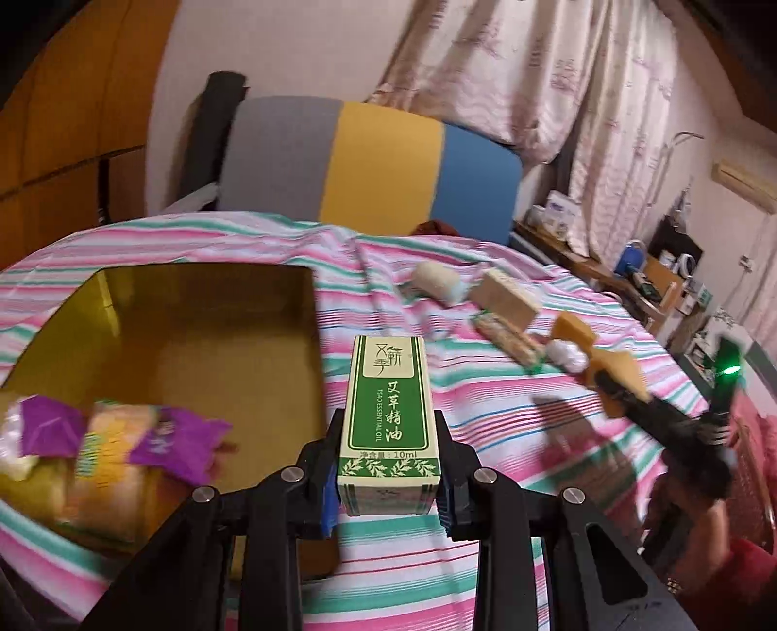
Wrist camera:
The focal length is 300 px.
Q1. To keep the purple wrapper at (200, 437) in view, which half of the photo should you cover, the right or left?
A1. right

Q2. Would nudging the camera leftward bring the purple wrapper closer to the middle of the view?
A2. yes

